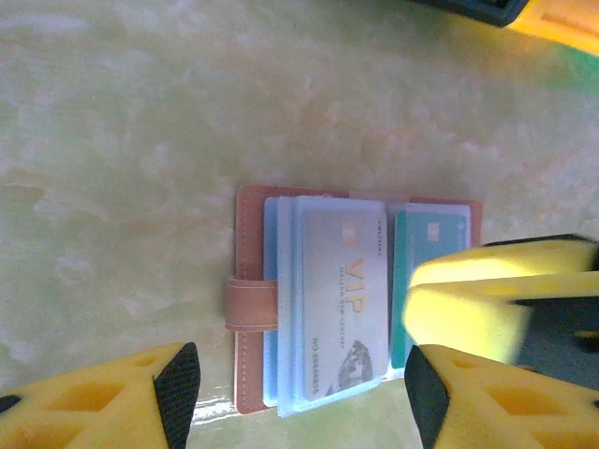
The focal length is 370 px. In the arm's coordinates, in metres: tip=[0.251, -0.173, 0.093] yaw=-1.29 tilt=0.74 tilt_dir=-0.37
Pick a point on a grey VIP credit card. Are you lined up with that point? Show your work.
Grey VIP credit card: at (342, 299)
Spot straight below the gripper: (224, 300)
Gap right in the image ≈ 0.055 m
Gap up in the image ≈ -0.002 m
Image right, in the arm's axes = (cos(yaw), sin(yaw)) = (cos(-1.29), sin(-1.29)) = (0.277, -0.961)
Image up, in the arm's axes = (-sin(yaw), cos(yaw)) = (0.961, 0.277)
Move = gap right · image right + gap up · image up = 0.055 · (0.277, -0.961) + (-0.002) · (0.961, 0.277) = (0.013, -0.053) m
Goal = tip + move = (0.251, -0.173) + (0.013, -0.053) = (0.264, -0.226) m
Length of the move = √(0.013² + (-0.053)²) = 0.055 m
Lined up (within 0.02 m)? 0.055 ≥ 0.02, so no
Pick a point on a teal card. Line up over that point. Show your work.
Teal card: at (430, 234)
Spot straight below the gripper: (224, 300)
Gap right in the image ≈ 0.117 m
Gap up in the image ≈ 0.031 m
Image right, in the arm's axes = (cos(yaw), sin(yaw)) = (cos(-1.29), sin(-1.29)) = (0.277, -0.961)
Image up, in the arm's axes = (-sin(yaw), cos(yaw)) = (0.961, 0.277)
Move = gap right · image right + gap up · image up = 0.117 · (0.277, -0.961) + 0.031 · (0.961, 0.277) = (0.062, -0.104) m
Goal = tip + move = (0.251, -0.173) + (0.062, -0.104) = (0.313, -0.277) m
Length of the move = √(0.062² + (-0.104)²) = 0.121 m
Lined up to begin with (within 0.02 m)? 0.121 ≥ 0.02, so no
